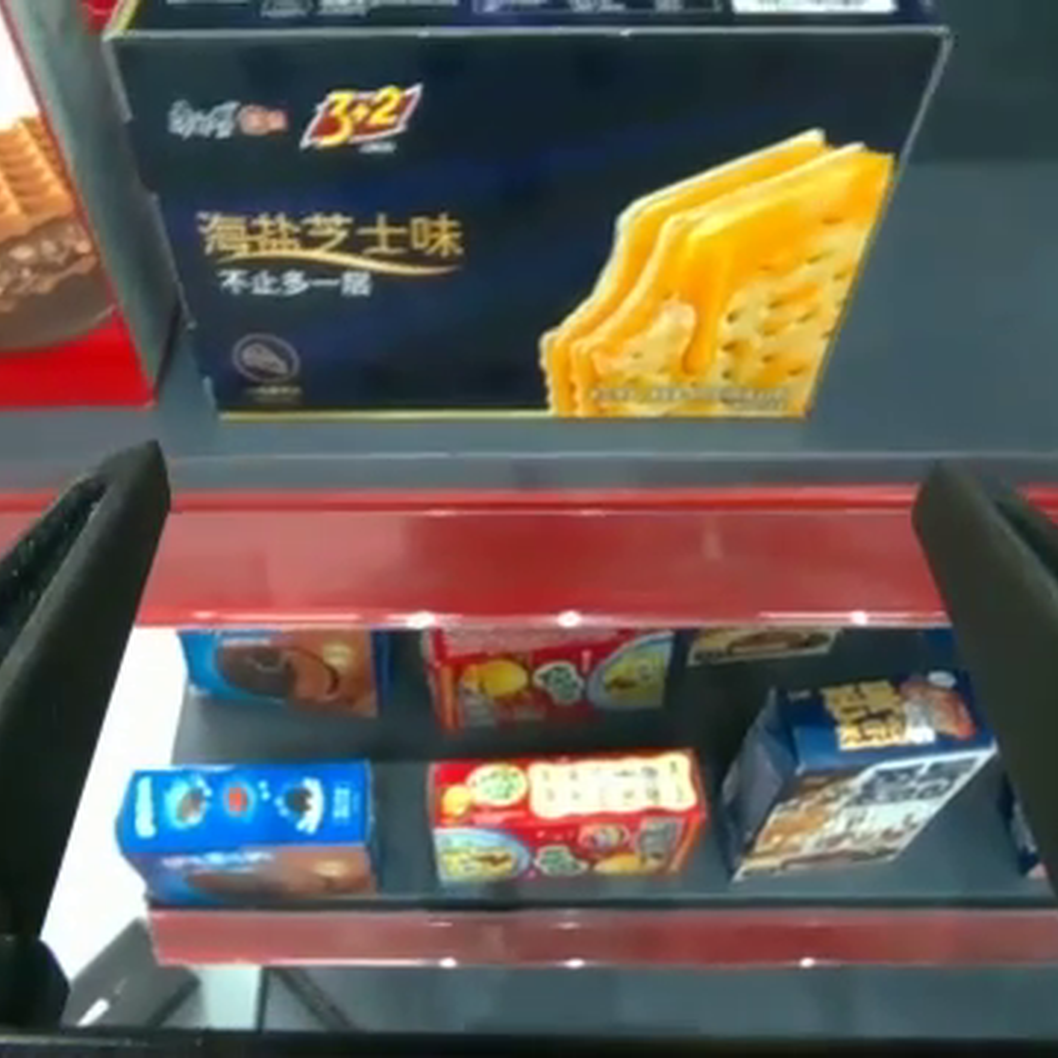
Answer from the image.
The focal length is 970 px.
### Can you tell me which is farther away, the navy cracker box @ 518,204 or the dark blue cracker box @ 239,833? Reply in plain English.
That would be the dark blue cracker box.

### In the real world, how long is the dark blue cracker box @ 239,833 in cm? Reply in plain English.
close to 11.9 centimetres

